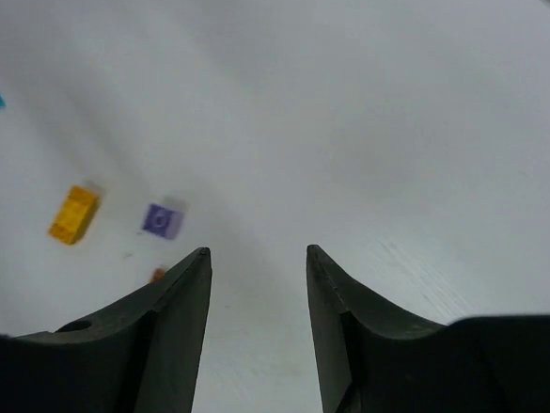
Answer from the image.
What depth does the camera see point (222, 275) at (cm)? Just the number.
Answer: 39.1
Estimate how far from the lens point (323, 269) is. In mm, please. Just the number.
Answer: 115
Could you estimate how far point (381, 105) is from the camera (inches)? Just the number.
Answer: 15.5
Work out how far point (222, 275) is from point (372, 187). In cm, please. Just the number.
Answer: 18.1
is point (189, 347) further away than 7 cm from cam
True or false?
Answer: true
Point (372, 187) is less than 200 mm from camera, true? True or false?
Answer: false
